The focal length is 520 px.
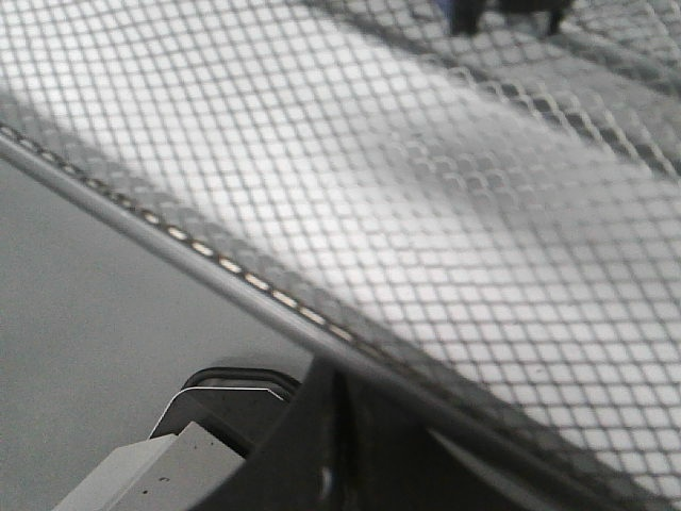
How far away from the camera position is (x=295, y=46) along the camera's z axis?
19.8cm

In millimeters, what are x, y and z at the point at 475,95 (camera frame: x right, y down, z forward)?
(49, -53, 188)

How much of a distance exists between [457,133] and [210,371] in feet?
3.13

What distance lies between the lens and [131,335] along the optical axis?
93.7 centimetres

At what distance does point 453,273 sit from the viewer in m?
0.18

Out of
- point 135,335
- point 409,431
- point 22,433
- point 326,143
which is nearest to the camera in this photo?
point 409,431

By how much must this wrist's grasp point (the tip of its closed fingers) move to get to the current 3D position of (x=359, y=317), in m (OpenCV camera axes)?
(0.005, -0.006, 0.064)

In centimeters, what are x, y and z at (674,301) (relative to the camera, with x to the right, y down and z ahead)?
(10.6, 1.8, 16.7)

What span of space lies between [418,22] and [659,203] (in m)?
0.10

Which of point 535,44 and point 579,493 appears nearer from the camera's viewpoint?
point 579,493

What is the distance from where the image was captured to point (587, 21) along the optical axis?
181 millimetres

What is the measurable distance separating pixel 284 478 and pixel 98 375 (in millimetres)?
1008

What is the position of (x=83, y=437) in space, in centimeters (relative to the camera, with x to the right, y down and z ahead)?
(-48.5, 37.0, 101.1)

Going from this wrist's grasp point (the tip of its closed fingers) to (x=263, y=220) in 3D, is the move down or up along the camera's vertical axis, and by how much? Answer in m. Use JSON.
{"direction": "up", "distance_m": 0.040}

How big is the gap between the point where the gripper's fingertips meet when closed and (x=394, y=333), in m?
0.06

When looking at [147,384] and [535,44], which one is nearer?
[535,44]

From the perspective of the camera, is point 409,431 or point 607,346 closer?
point 409,431

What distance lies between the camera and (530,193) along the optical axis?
181 mm

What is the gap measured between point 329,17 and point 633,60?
4.22 inches

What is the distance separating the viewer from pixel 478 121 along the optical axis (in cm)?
18.6

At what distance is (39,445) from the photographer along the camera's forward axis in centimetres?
105.2

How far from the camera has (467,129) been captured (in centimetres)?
18.7

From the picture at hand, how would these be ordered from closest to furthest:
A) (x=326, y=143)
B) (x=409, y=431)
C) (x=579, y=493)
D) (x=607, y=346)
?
(x=409, y=431)
(x=579, y=493)
(x=607, y=346)
(x=326, y=143)

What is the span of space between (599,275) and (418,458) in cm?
12.9

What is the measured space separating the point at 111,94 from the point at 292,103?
0.238ft

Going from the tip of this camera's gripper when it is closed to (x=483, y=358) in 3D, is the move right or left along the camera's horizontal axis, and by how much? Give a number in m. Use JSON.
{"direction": "right", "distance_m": 0.045}

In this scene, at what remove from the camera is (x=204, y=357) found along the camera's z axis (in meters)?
0.97
